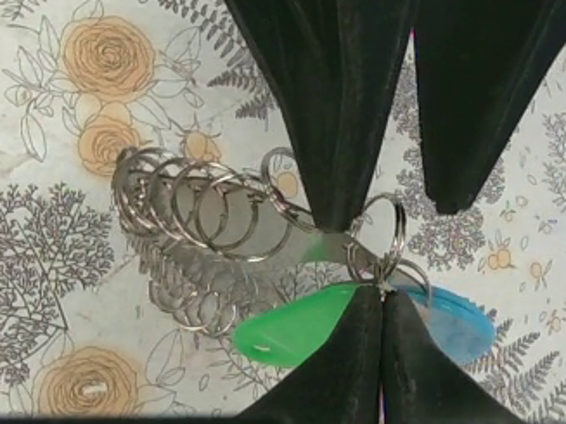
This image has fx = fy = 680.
Q: the point at (x=237, y=97) further than 60 centimeters from cam
Answer yes or no.
A: No
Q: Compute the depth of the point at (x=28, y=263) in camera coordinates. Measure in centimetres. Leave out the unit.
A: 29
Q: Depth reading at the point at (x=478, y=137) (centimetres)? Leave out the unit.
A: 14
Q: quick check: the point at (x=556, y=395) or the point at (x=326, y=77) closer to cam?
A: point at (x=326, y=77)
